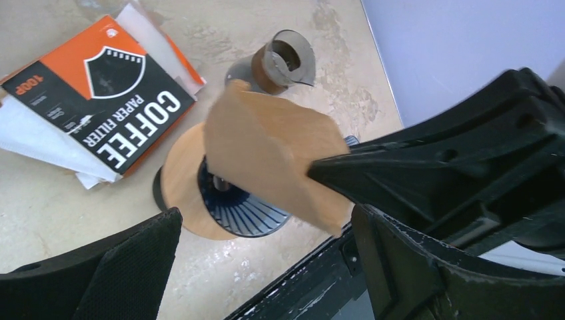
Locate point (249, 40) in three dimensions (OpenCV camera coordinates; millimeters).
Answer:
(-64, -209, 488)

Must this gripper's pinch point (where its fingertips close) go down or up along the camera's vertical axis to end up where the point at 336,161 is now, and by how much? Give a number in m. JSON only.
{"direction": "up", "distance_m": 0.025}

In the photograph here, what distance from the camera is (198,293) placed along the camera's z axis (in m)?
0.394

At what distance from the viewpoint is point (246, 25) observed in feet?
1.600

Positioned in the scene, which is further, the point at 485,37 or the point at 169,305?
the point at 485,37

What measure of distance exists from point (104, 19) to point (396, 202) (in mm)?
356

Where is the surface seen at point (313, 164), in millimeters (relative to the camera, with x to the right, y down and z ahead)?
(16, 1, 174)

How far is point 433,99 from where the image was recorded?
2.273 feet

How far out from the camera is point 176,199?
0.842 ft

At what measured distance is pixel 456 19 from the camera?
598 mm

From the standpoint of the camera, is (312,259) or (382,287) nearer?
(382,287)

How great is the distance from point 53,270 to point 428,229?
170 millimetres

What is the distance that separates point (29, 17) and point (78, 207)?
0.222 m

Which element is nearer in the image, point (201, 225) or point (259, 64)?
point (201, 225)

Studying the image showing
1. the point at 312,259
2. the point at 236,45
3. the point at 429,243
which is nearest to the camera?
the point at 429,243

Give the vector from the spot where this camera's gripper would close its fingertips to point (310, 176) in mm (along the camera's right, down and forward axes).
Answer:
(22, -16, 26)

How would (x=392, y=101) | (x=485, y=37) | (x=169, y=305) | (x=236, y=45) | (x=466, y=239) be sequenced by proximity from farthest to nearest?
(x=392, y=101), (x=485, y=37), (x=236, y=45), (x=169, y=305), (x=466, y=239)

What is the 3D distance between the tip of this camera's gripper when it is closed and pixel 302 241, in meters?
0.377

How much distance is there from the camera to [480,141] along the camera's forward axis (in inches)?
5.32

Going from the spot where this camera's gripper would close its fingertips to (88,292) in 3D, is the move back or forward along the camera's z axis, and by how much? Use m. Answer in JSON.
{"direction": "back", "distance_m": 0.075}

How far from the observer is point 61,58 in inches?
11.41

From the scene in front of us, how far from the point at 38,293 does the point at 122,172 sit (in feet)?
0.936

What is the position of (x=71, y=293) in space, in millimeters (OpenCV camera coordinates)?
(-51, 31, 68)

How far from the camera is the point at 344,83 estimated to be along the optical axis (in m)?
0.616

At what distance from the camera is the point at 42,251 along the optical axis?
0.306 metres

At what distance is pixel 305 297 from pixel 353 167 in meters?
0.393

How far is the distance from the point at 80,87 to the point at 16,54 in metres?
0.092
